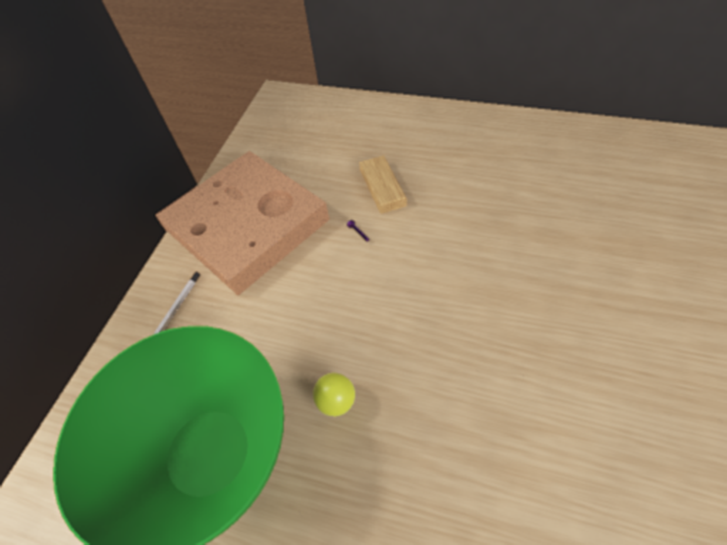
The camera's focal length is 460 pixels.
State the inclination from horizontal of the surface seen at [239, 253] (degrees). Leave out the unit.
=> 0
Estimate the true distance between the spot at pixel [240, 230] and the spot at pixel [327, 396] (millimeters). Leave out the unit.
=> 233
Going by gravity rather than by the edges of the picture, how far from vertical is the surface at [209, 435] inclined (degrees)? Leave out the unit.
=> 90
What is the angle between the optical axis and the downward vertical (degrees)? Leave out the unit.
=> 34
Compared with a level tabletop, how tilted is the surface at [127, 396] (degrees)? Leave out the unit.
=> 61
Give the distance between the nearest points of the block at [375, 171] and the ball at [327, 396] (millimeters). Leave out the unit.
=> 223
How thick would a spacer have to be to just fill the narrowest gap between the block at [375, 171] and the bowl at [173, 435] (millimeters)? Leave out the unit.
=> 250
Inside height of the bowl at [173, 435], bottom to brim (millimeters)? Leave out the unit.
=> 83
